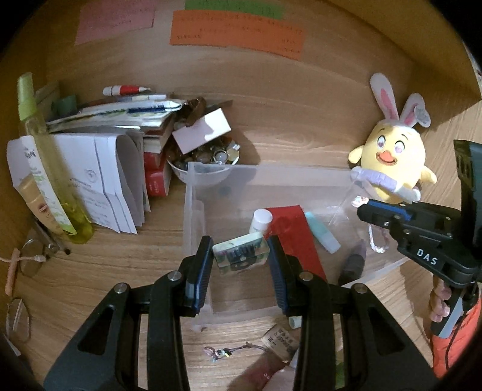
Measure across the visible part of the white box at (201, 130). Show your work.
True span ~ 7.2 cm
Edges: (177, 143), (226, 118)
Span in pixels = sqrt((226 - 177)**2 + (143 - 118)**2) = 55 px
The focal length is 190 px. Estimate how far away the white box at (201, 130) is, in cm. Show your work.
Depth = focal length * true span / span in pixels = 190 * 7.2 / 55 = 24.9 cm
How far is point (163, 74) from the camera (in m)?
0.223
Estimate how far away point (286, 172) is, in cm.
22.8
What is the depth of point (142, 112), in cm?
16.2
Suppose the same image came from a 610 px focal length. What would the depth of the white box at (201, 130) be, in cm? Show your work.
Depth = focal length * true span / span in pixels = 610 * 7.2 / 55 = 79.9 cm
